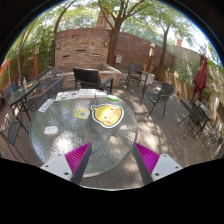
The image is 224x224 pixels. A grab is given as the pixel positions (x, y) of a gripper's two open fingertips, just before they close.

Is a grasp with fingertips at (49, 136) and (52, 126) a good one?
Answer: Yes

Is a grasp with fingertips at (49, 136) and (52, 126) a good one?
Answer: Yes

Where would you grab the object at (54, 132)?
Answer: [[46, 137], [50, 126]]

